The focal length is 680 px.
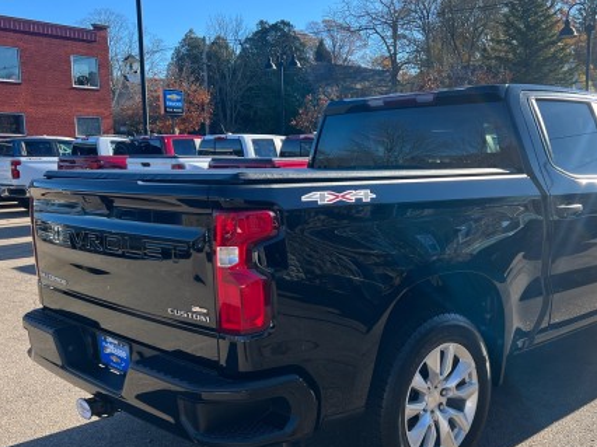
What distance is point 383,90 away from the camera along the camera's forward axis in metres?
48.0

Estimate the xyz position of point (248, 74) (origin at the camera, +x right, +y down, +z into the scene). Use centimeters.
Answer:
(-358, -1084, 5075)

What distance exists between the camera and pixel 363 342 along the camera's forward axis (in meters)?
2.95

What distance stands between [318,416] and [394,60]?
45.1 meters

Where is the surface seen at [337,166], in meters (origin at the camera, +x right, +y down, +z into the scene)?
(0.28, -0.41, 4.85)

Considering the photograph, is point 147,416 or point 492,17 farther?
point 492,17

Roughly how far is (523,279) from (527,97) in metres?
1.13

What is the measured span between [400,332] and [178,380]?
41.3 inches

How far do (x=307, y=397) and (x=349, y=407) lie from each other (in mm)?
298

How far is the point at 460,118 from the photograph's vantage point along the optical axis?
4188 millimetres

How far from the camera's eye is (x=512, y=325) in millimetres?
3726

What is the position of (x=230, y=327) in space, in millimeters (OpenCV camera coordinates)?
(-263, 404, 2638)

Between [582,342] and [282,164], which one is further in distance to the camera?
[282,164]

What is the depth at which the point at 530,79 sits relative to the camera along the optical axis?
4202 cm

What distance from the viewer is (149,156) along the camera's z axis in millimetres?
15276

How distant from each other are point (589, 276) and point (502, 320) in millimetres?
948

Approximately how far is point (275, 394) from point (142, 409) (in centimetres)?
68

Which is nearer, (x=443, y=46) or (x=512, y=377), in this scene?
(x=512, y=377)

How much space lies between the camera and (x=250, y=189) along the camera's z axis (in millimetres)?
2632

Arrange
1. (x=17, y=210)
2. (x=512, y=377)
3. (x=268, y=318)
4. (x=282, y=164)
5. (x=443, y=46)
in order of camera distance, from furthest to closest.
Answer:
1. (x=443, y=46)
2. (x=17, y=210)
3. (x=282, y=164)
4. (x=512, y=377)
5. (x=268, y=318)

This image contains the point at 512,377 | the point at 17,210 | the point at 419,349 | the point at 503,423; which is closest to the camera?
the point at 419,349

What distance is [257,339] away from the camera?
8.62ft

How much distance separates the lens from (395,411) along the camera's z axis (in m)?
3.05
